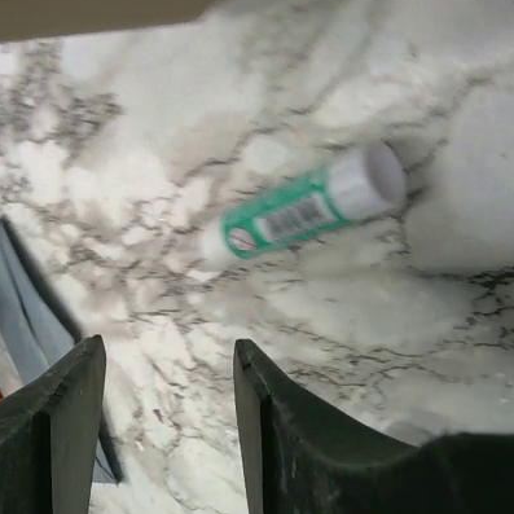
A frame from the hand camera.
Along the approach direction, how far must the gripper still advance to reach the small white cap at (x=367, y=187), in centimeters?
2.5 centimeters

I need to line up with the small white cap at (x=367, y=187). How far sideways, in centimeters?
5.4 centimeters to the right

